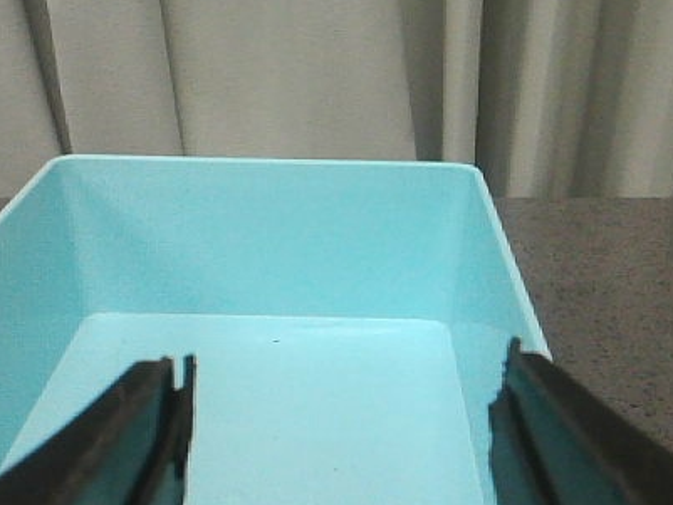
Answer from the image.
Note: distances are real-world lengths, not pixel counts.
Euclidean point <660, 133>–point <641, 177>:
40 mm
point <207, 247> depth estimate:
482 mm
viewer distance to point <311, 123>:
640 mm
